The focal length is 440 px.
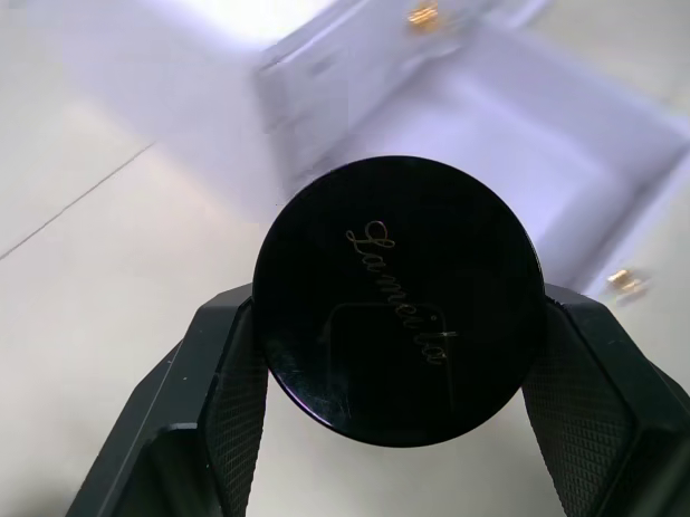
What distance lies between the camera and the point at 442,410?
0.08 metres

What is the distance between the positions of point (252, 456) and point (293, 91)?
0.377 ft

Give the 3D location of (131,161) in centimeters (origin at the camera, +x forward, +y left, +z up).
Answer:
(26.3, 12.8, 5.8)

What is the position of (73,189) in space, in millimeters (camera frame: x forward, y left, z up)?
(253, 157, 40)

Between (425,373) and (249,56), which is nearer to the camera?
(425,373)

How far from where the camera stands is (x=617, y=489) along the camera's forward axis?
5.8cm

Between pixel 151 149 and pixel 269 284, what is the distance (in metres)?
0.22

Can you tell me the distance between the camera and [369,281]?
0.253 ft

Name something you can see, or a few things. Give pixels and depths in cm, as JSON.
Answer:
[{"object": "round black compact", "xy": [398, 298], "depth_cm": 7.7}]

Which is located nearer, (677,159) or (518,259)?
(518,259)

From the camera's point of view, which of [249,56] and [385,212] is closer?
[385,212]

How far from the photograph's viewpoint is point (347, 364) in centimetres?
7.7

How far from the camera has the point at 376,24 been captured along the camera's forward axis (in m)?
0.16

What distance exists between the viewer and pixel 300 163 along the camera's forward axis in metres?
0.19

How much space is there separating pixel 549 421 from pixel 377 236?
0.04m

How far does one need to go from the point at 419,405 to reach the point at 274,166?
12.0cm

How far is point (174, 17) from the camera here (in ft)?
0.44

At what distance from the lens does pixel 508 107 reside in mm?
253
